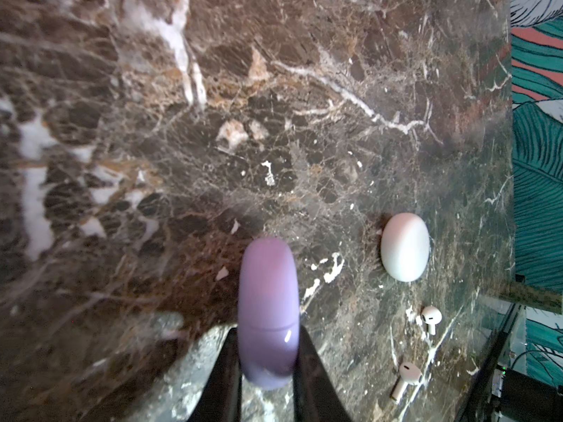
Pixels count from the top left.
Q1. How far must the end effector travel sideways and vertically to aim directly at the white earbud located at column 410, row 372? Report lengths in inches.
A1. Before approaching the white earbud located at column 410, row 372, the arm must first move 4.9 inches right and 5.0 inches down.

Q2. For the lilac charging case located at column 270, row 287, give the up-or-down offset from the gripper's boresight in the wrist image. Report lengths in inches.
A2. In the gripper's frame, the lilac charging case sits relative to its pointing line, up or down, at 1.0 inches up.

Q3. how much further does the gripper need to advance to be level with the white earbud located at column 410, row 372
Report lengths in inches.
A3. Along the gripper's pointing direction, the white earbud located at column 410, row 372 lies ahead of the fingertips by 2.3 inches.

Q4. Estimate how far from the lens the lilac charging case is. Report lengths in inches.
A4. The z-distance from the camera to the lilac charging case is 3.3 inches.

